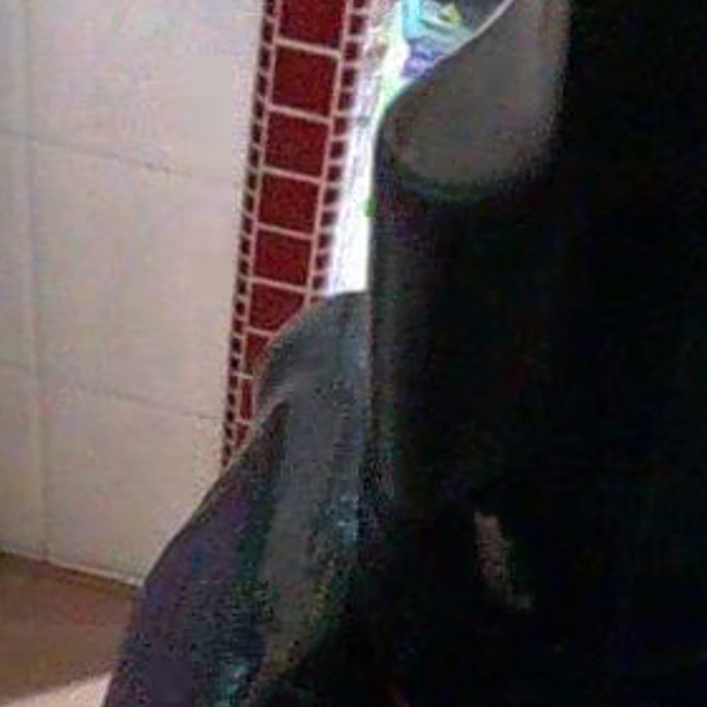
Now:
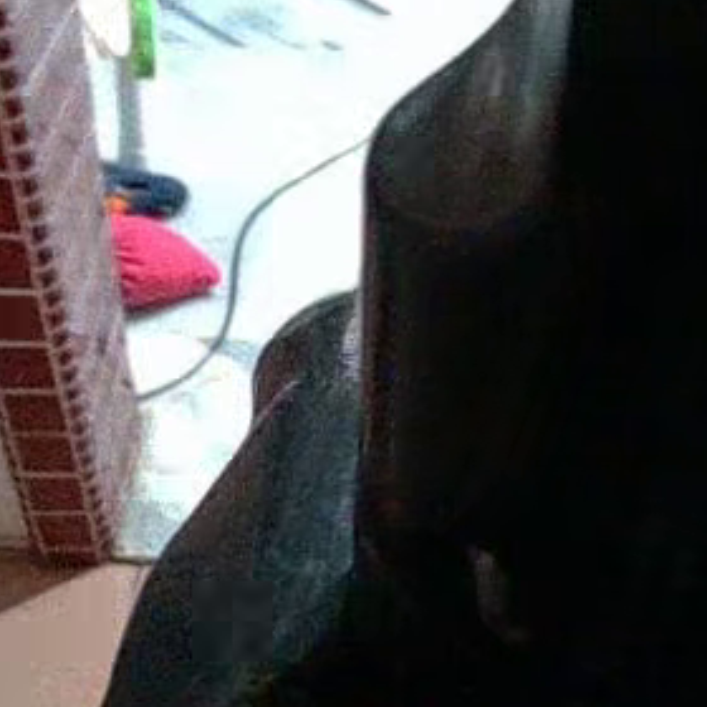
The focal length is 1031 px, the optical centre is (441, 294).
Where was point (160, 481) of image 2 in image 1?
hidden
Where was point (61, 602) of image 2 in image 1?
hidden
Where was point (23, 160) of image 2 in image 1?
[318, 281]
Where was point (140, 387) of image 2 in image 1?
hidden
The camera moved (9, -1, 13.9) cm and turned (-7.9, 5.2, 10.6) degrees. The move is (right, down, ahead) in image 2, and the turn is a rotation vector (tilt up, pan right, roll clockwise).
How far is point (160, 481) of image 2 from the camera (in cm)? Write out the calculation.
Same point in image 1: hidden, so can't triangulate
Depth by eye ≈ 101.0 cm
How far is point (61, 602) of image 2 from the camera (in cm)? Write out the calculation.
Same point in image 1: hidden, so can't triangulate
Depth by eye ≈ 90.3 cm
